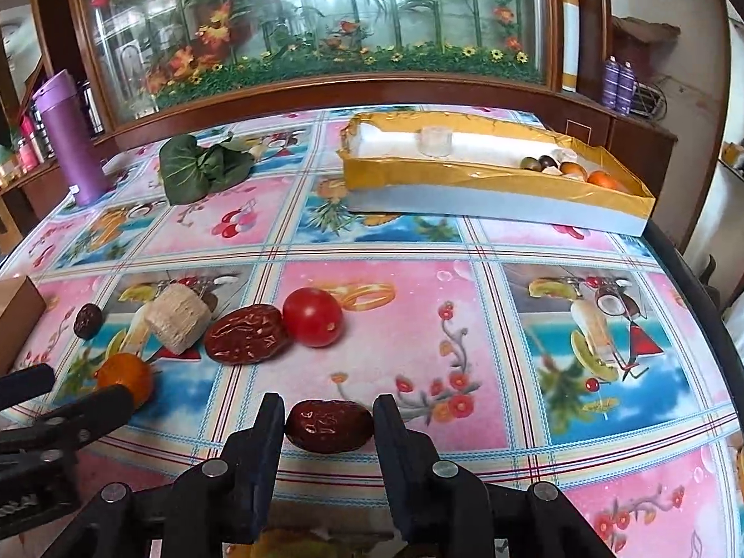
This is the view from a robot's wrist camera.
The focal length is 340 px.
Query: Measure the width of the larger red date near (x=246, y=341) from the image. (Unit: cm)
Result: approx. 2.9 centimeters
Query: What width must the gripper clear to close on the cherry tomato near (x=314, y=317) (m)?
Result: approx. 0.031 meters
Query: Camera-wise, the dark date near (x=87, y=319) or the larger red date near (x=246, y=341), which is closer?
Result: the larger red date
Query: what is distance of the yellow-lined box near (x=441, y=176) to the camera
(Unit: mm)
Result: approx. 220 millimeters
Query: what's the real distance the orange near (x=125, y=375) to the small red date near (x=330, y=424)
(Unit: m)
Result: approx. 0.110 meters
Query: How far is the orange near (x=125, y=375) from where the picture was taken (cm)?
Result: approx. 15.3 centimeters
